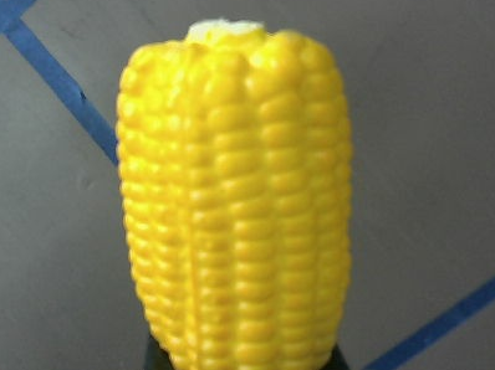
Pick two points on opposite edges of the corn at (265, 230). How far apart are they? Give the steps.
Physical span ≈ 4.7 cm
Edge pixels: (126, 230), (348, 230)
Span in the image = 348 − 126 = 222 px
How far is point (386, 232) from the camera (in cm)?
26.1
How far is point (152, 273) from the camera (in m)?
0.12
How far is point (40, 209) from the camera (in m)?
0.27
